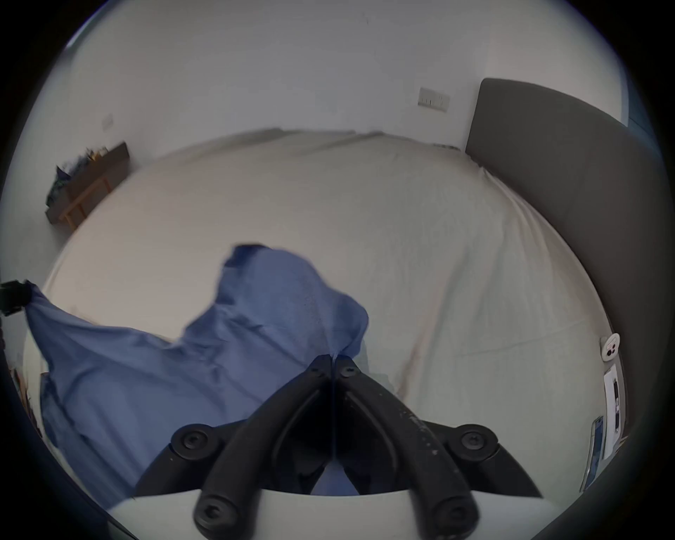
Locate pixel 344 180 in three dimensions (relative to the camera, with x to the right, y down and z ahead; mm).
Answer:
(20, -256, 529)

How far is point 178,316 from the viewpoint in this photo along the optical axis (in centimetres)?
23.5

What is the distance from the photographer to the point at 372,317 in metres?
0.256

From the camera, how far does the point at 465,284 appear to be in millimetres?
297

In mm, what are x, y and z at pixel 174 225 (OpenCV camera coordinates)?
(-406, -112, 382)

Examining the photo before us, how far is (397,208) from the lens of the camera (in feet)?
1.440

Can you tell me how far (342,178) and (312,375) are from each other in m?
0.558

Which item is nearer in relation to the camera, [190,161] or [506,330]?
[506,330]

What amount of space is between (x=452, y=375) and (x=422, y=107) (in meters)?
1.205

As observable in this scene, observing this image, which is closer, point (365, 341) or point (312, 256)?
point (365, 341)

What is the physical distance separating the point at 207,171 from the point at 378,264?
2.482 feet

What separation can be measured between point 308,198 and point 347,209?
0.102 meters

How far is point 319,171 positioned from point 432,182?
1.242 ft

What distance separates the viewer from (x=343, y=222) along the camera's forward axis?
39.0cm

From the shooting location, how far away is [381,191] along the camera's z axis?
49.3 centimetres

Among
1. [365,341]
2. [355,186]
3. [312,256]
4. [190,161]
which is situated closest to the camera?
[365,341]

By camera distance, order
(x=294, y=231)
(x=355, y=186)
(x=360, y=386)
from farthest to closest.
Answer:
(x=355, y=186)
(x=294, y=231)
(x=360, y=386)

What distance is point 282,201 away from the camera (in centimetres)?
44.2

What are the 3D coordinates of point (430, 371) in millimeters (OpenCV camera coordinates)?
(113, 123, 207)

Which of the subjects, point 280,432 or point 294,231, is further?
point 294,231

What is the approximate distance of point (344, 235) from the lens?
0.363 metres

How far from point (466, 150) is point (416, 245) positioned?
105.0 cm

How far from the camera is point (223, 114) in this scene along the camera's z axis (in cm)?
75.6
